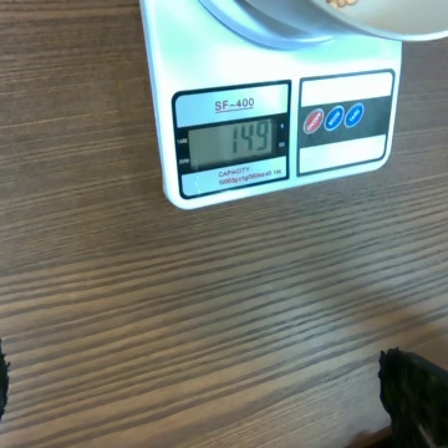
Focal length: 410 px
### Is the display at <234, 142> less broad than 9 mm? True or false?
False.

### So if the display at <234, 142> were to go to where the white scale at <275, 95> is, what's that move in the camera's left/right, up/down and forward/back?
Right by 22 mm, up by 25 mm, back by 1 mm.

